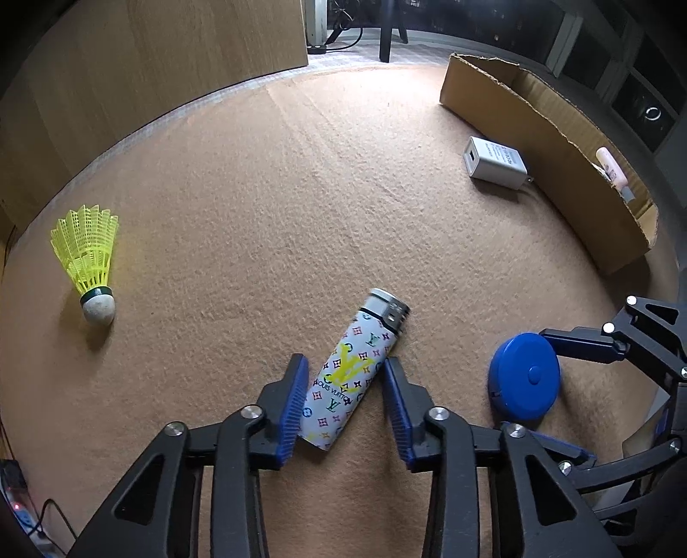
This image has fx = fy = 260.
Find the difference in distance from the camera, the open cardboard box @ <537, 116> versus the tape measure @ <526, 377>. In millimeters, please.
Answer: 24 millimetres
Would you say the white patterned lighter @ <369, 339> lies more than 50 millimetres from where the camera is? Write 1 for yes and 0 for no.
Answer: 1
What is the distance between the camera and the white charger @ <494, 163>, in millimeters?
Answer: 159 millimetres
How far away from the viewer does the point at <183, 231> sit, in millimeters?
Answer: 153 millimetres
